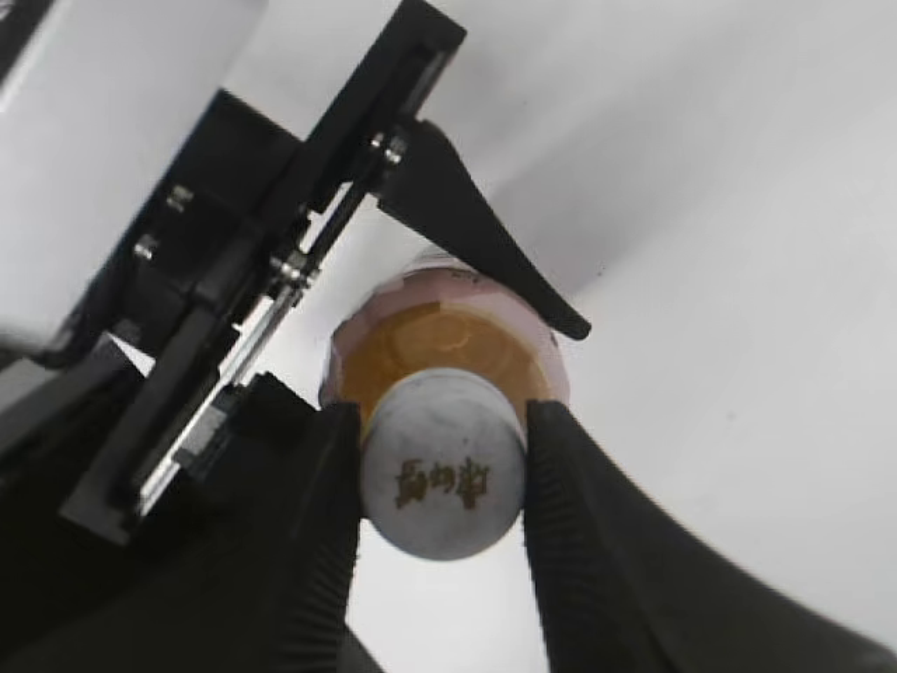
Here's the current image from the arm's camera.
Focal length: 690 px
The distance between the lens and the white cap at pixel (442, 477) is 114 mm.
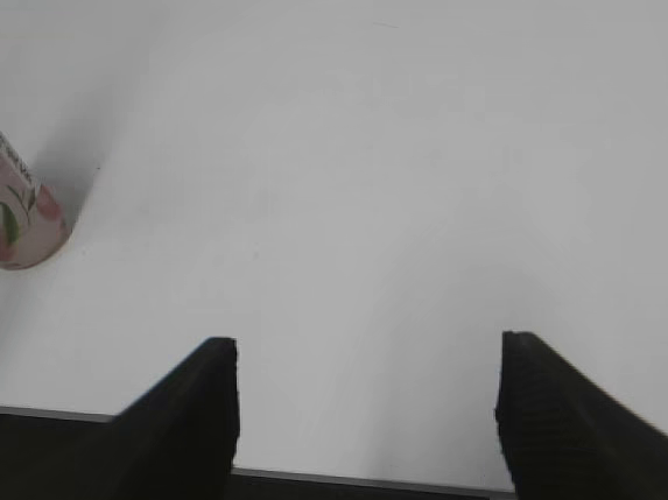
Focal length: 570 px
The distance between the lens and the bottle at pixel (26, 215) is 394 mm.
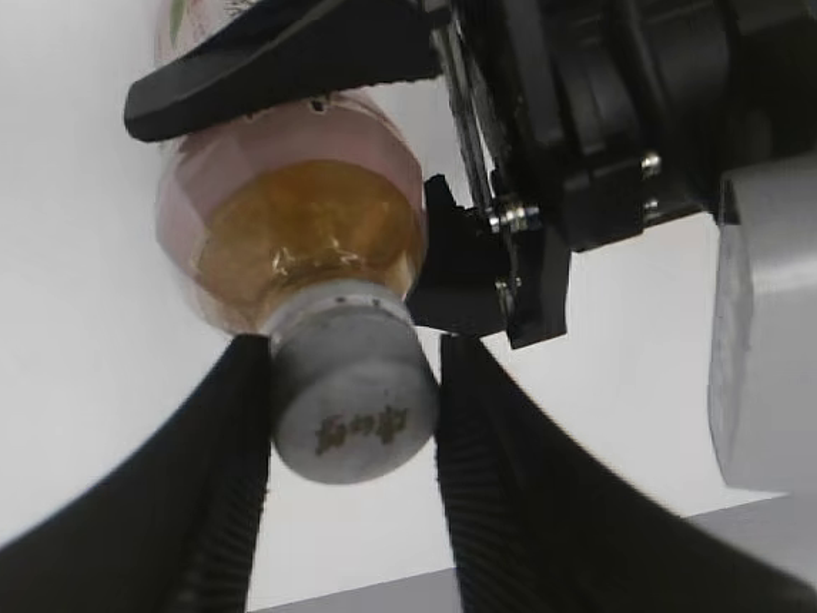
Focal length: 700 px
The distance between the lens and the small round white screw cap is 109 mm.
